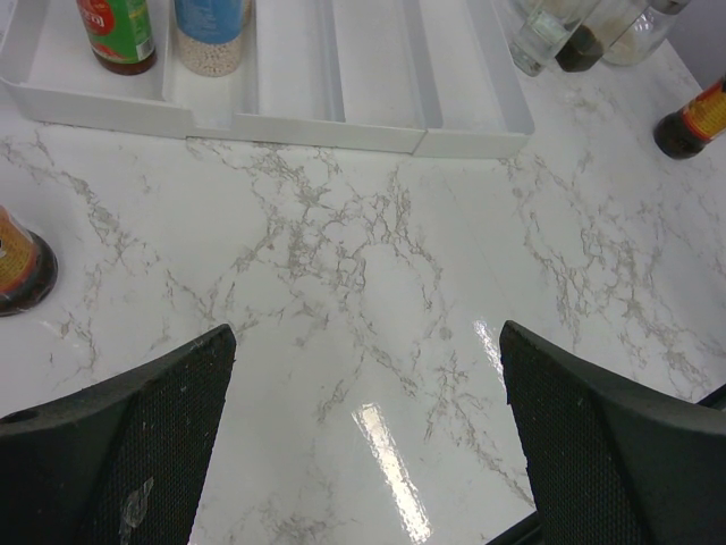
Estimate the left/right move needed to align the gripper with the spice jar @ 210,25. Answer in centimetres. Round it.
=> 13 to the left
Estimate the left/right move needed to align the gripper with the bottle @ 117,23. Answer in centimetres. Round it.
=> 20 to the left
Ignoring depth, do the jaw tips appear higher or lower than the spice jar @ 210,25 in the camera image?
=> lower
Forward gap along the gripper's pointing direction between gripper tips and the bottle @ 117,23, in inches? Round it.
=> 12
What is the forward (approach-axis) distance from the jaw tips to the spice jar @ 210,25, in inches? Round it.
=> 13
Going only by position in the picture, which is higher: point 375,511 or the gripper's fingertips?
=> the gripper's fingertips
